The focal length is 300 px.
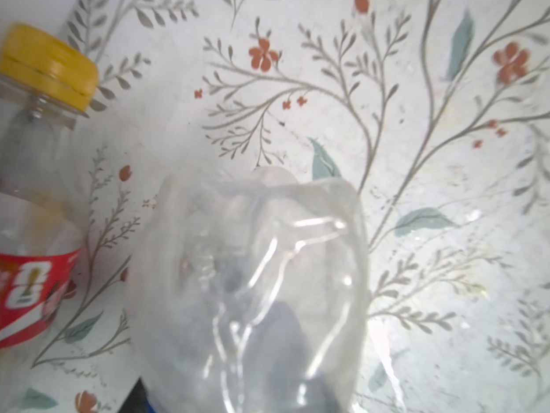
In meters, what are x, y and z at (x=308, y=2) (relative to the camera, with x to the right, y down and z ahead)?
(0.014, -0.084, 0.133)

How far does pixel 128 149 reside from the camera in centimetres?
12.8

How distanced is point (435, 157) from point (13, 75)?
0.164 meters

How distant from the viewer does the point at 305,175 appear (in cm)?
13.7

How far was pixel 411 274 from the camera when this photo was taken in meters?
0.145

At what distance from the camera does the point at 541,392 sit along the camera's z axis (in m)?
0.154

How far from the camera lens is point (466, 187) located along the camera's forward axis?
14.5 cm

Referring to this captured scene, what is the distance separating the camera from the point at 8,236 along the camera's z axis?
0.077 m

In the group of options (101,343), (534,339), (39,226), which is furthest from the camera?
(534,339)

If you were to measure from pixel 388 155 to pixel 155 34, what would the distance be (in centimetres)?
11.6

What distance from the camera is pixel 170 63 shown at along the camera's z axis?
12.8cm

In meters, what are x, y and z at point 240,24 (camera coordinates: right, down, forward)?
(-0.016, -0.076, 0.130)

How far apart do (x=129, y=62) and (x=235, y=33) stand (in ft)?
0.164

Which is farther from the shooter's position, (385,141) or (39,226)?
(385,141)

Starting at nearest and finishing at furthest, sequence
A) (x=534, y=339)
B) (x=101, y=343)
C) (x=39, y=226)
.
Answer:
(x=39, y=226) → (x=101, y=343) → (x=534, y=339)

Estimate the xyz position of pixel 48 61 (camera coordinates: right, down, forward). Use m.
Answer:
(-0.072, -0.043, 0.084)

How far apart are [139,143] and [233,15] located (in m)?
0.069

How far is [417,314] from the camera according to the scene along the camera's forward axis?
0.146m

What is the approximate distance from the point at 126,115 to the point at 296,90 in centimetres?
7.8

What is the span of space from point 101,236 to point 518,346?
0.193 metres

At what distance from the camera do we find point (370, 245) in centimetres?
14.2
